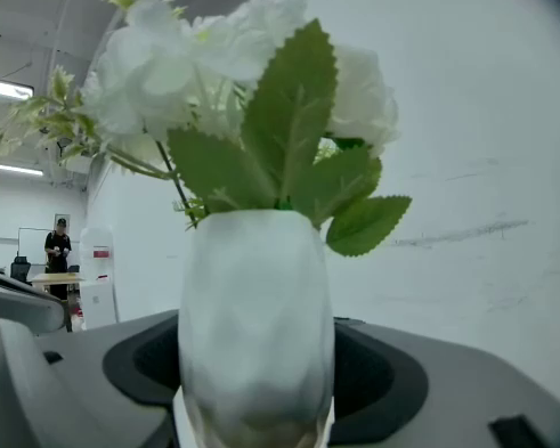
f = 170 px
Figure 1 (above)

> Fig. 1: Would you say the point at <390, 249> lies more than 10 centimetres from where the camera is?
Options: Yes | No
Yes
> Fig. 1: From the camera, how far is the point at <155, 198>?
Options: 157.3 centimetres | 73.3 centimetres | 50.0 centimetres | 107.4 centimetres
73.3 centimetres
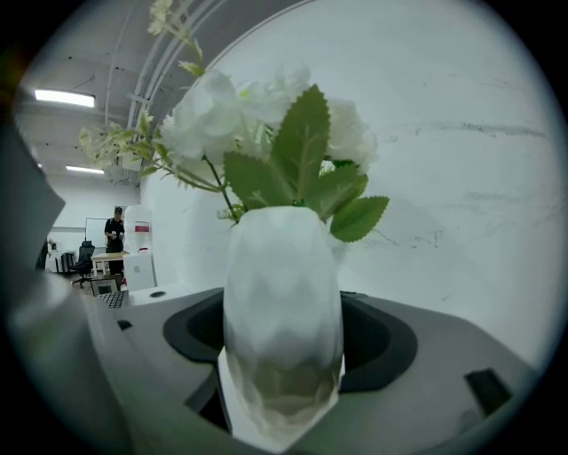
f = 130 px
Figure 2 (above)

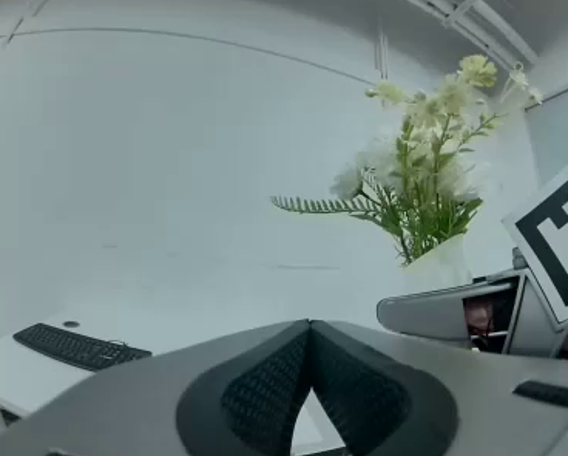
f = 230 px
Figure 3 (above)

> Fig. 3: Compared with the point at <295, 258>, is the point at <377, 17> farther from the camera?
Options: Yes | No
Yes
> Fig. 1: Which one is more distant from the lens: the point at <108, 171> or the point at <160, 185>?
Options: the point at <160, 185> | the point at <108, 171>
the point at <108, 171>
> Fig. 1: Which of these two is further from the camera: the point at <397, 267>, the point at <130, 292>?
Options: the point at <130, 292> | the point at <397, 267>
the point at <130, 292>
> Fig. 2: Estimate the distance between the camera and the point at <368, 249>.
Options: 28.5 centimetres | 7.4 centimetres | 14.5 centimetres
14.5 centimetres
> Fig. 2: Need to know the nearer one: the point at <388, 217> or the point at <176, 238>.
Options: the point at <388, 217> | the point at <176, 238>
the point at <388, 217>
